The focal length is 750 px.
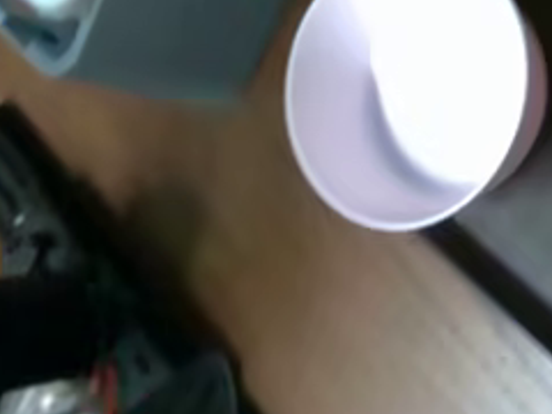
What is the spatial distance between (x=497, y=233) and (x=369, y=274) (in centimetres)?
7.6

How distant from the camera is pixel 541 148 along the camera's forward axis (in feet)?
0.996

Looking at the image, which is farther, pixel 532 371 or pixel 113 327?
pixel 113 327

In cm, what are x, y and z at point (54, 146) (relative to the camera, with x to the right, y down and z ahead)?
(-14.9, -4.4, 56.0)

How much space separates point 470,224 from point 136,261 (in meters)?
0.241

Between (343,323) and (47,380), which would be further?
(47,380)

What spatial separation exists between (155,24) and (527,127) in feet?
0.630

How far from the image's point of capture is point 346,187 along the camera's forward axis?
0.331m

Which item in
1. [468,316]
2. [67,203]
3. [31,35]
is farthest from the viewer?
[67,203]

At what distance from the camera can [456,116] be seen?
13.01 inches

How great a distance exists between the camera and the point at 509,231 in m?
0.315

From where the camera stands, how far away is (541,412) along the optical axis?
1.012 feet

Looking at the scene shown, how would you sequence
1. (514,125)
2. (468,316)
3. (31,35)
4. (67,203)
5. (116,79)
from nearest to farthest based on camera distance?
(514,125) < (468,316) < (116,79) < (31,35) < (67,203)

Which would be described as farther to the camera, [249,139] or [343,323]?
[249,139]

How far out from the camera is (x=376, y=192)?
0.333 meters

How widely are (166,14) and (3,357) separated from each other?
7.68 inches

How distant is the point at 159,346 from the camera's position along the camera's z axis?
451mm

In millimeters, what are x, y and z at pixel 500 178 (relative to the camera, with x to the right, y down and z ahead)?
(87, -11, 282)

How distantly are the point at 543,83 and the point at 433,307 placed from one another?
0.386 ft

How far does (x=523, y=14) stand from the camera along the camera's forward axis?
11.02 inches

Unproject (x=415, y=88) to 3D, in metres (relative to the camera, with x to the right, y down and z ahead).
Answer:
(0.065, -0.056, 0.345)

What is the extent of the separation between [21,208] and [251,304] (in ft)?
0.633

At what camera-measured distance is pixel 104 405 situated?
1.513 feet
